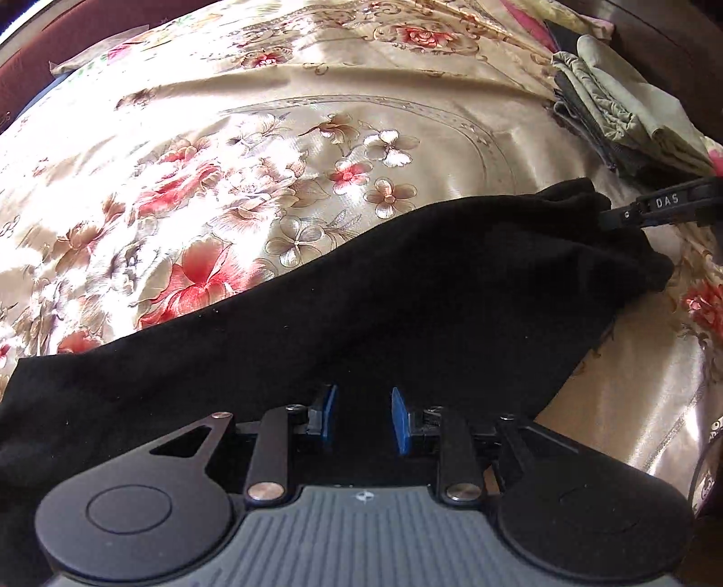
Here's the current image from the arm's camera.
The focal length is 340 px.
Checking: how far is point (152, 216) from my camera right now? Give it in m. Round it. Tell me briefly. Looking through the camera, point (152, 216) is about 0.25m away.
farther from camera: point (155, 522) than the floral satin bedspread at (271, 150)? nope
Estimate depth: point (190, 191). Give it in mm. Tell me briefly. In camera coordinates, point (190, 191) has a depth of 257mm.
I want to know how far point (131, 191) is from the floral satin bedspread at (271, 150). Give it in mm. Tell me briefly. A string stretched from point (131, 191) to the floral satin bedspread at (271, 150) would measure 151mm.
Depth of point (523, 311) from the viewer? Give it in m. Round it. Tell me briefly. Measured from the camera, point (523, 311) is 0.17m away.
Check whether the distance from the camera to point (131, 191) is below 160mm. nope
